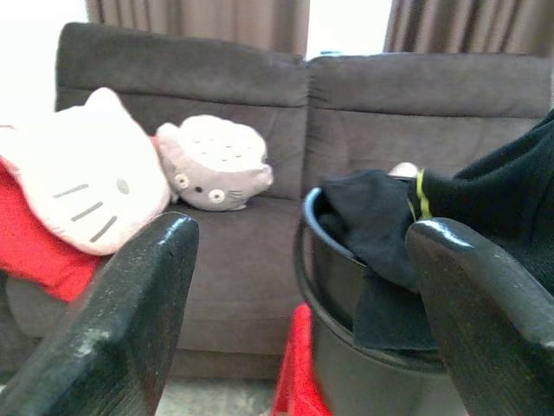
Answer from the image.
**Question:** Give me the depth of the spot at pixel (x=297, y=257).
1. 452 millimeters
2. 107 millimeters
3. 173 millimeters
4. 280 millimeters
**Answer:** 1

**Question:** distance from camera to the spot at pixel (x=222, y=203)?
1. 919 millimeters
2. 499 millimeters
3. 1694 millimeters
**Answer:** 1

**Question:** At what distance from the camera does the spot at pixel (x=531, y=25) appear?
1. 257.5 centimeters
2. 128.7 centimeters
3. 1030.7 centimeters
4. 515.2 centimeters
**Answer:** 2

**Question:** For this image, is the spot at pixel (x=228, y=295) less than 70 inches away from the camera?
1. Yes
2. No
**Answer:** 1

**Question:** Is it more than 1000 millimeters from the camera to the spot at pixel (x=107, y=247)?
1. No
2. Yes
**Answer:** 1

